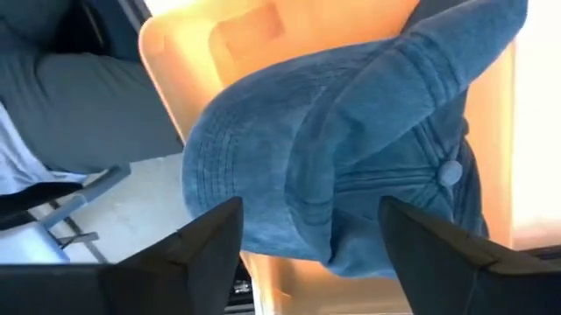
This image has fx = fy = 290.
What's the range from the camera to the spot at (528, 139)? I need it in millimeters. Around 208 mm.
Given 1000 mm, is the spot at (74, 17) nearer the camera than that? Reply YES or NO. YES.
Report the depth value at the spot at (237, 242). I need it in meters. Around 0.096 m.
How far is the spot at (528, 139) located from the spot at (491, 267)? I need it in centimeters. Around 21.0 cm.
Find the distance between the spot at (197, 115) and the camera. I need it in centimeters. Around 20.0 cm.
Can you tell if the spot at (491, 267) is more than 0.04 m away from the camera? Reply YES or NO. YES.
